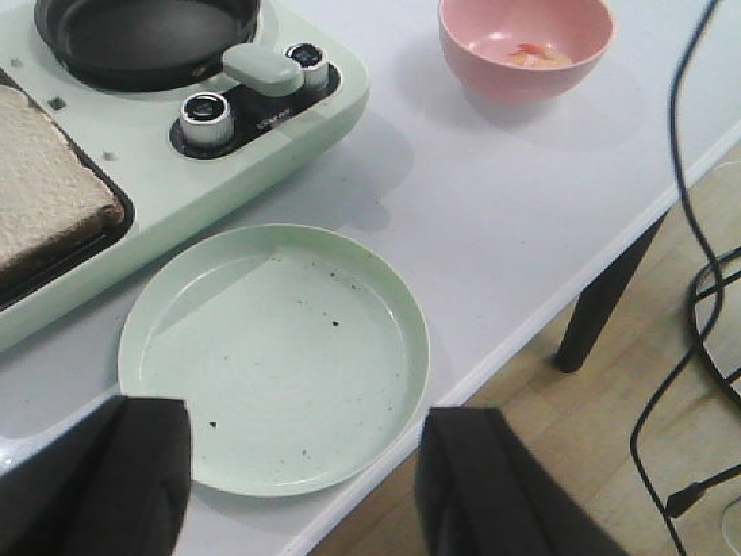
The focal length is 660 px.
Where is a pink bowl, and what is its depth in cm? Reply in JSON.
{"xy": [480, 30], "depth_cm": 56.7}
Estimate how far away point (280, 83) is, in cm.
40.9
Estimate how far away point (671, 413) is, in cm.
125.6
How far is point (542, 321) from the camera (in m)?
0.434
